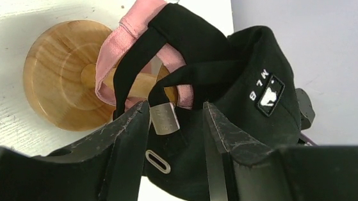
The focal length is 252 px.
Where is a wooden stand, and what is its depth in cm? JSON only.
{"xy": [61, 77], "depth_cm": 31.4}
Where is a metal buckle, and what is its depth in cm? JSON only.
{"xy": [165, 119], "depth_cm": 18.2}
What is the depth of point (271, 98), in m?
0.207
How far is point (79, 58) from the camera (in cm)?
32.9
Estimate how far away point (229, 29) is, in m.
0.720
